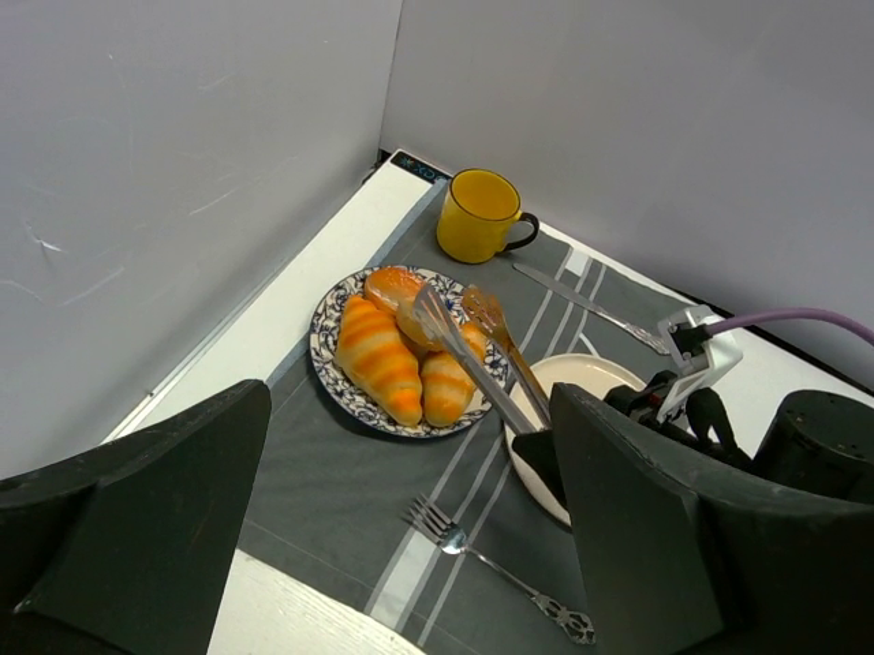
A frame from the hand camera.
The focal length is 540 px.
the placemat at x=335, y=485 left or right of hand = left
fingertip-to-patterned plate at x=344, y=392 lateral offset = left by 0.078 meters
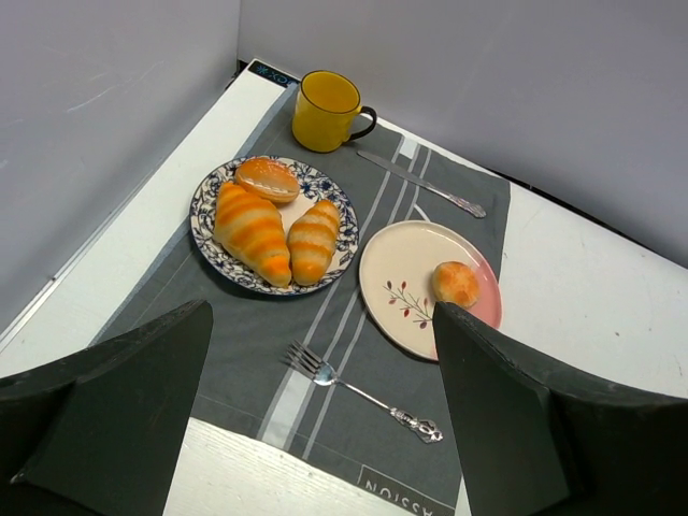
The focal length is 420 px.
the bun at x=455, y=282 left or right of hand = right
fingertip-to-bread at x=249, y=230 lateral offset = left by 0.095 meters
